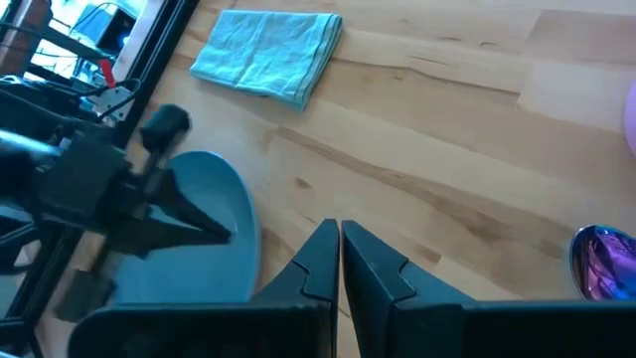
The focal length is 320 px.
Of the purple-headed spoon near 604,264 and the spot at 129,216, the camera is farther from the spot at 129,216.
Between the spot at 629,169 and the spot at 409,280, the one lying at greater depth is the spot at 629,169.
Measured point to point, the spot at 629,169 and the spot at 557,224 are 0.056 m apart.
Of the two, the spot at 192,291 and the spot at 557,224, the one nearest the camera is the spot at 557,224.
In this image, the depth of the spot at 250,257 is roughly 0.343 m.
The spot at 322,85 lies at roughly 0.358 m from the camera.
